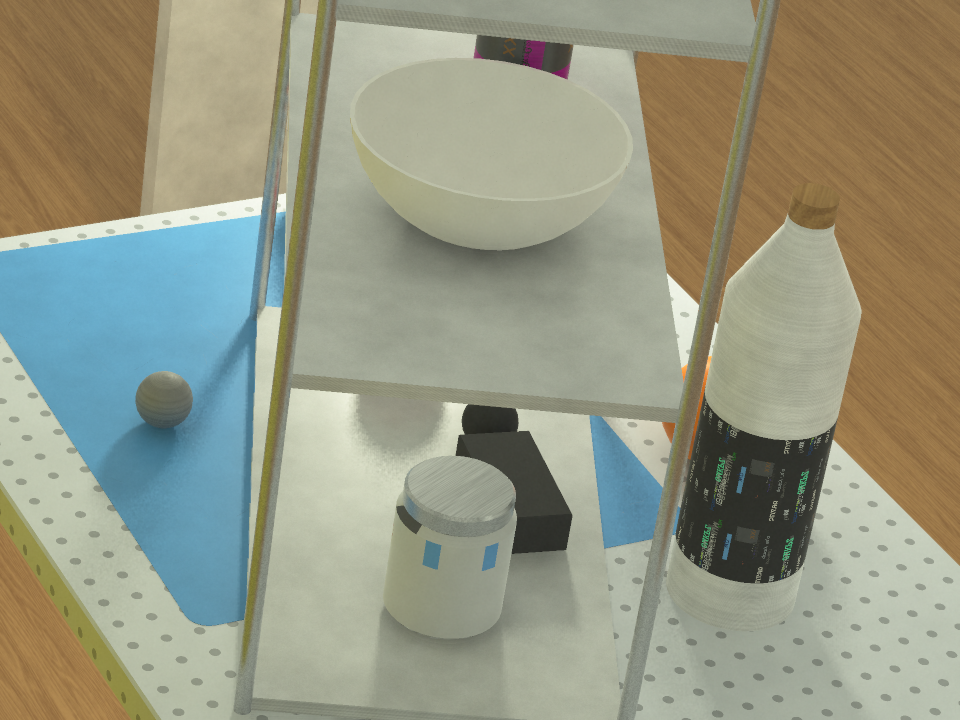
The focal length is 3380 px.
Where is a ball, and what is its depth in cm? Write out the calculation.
Position in the image: (164, 399)
Edge pixels: (135, 399), (192, 399)
Span in the image = 192 - 135 = 57 px
Physical span ≈ 3.9 cm
Depth = focal length × physical span / span in the image = 3380 × 3.9 / 57 = 231.3 cm
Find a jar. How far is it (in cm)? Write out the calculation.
Position in the image: (450, 548)
Edge pixels: (437, 638), (465, 457)
Span in the image = √((465 - 437)² + (638 - 457)²) = 183 px
Physical span ≈ 11.7 cm
Depth = focal length × physical span / span in the image = 3380 × 11.7 / 183 = 216.1 cm
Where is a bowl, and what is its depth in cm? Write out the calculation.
Position in the image: (488, 150)
Edge pixels: (358, 154), (631, 154)
Span in the image = 631 - 358 = 273 px
Physical span ≈ 17.4 cm
Depth = focal length × physical span / span in the image = 3380 × 17.4 / 273 = 215.4 cm
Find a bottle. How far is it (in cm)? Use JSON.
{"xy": [766, 423], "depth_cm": 215.6}
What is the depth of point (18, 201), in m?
4.187
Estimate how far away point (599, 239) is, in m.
2.148
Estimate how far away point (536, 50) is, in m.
2.191
